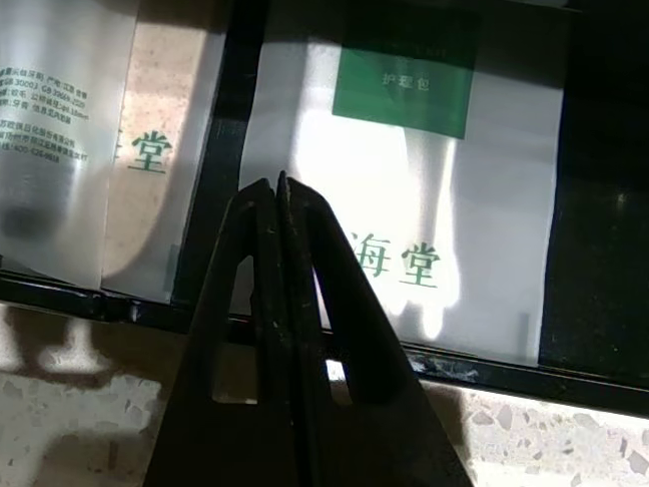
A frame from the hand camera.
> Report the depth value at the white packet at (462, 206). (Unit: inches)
6 in
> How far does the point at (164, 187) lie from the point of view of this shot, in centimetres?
15 cm
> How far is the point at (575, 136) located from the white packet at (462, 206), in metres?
0.03 m
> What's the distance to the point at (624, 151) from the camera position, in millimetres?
159 mm
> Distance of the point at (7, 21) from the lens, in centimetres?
13 cm
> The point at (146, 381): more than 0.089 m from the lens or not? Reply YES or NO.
YES
